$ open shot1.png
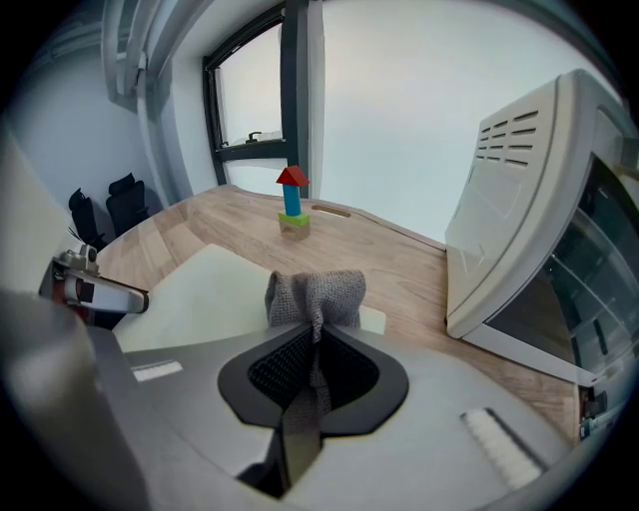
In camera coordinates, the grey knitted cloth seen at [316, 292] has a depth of 10.6 centimeters.
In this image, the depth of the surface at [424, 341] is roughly 14.3 centimeters.
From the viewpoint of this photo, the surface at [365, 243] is 29.6 centimeters away.
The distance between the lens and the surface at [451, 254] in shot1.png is 20.4 centimeters.
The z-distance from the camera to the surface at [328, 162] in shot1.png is 70.5 centimeters.
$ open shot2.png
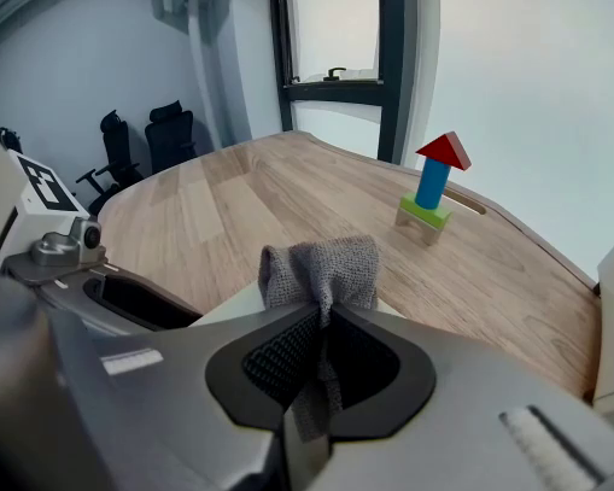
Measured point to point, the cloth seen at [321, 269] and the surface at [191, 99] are 210.4 centimeters apart.
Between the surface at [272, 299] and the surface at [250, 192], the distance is 28.3 centimeters.
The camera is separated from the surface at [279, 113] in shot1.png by 66.0 centimeters.
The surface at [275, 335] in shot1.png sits 7.9 centimeters from the camera.
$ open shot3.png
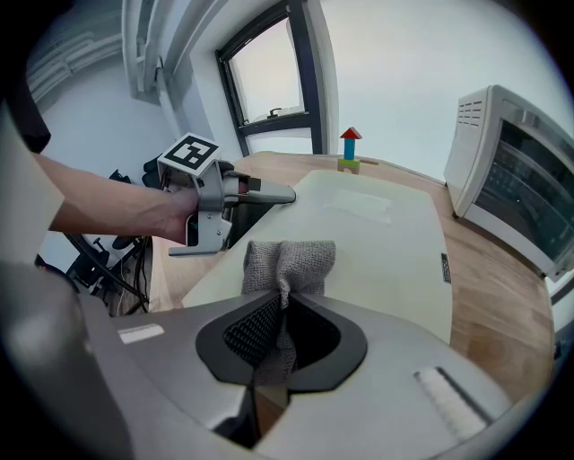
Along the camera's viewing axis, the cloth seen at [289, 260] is 10.8 centimeters out.
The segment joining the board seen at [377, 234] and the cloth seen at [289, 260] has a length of 10.8 centimeters.
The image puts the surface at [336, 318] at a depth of 6.4 centimeters.
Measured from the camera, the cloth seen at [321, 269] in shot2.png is 11.1 centimeters away.
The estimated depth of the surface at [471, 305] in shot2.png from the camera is 14.6 centimeters.
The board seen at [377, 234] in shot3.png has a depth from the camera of 13.9 centimeters.
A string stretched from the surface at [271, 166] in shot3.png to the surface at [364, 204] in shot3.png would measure 46.5 centimeters.
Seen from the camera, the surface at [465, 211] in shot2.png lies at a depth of 23.8 centimeters.
